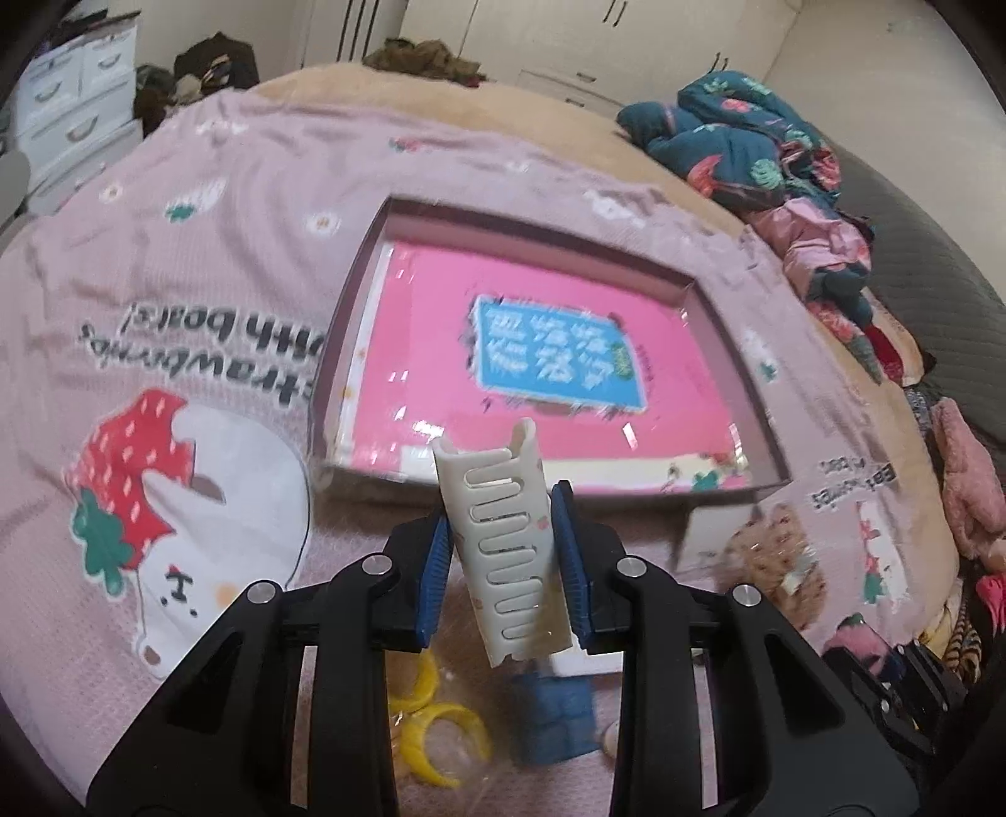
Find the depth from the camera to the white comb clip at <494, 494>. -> 0.096 metres
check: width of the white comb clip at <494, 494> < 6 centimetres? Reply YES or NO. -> YES
